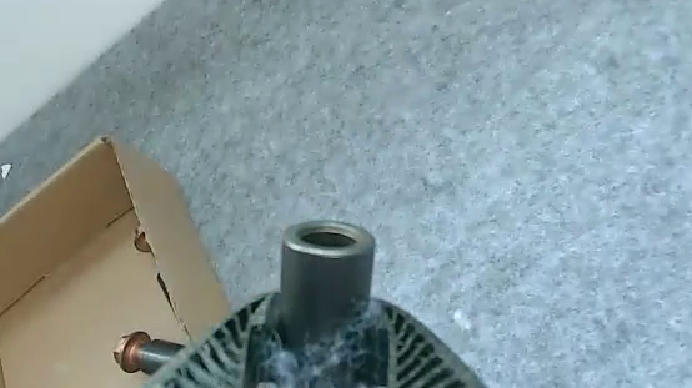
Range to the dark sleeve @ (326, 267), in centimeters?
Depth: 10.7 cm.
What width must the gripper clear to close on the dark sleeve @ (326, 267), in centimeters?
Maybe 1.8 cm.
